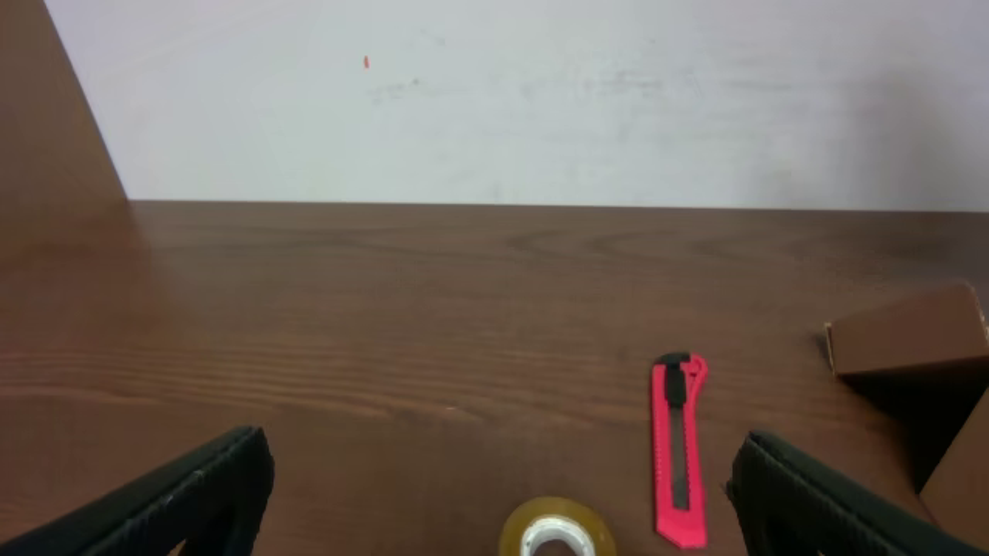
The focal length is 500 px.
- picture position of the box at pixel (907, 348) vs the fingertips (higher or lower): higher
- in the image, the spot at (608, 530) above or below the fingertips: below
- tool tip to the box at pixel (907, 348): 296 mm
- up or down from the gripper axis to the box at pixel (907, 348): down
